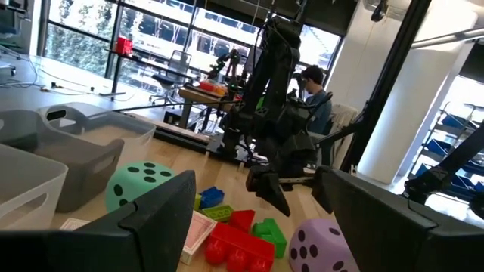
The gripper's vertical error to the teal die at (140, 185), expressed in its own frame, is 11.8 centimeters down.
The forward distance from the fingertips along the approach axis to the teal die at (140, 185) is 19.3 centimeters.
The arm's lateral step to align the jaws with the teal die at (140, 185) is 15.2 centimeters left.
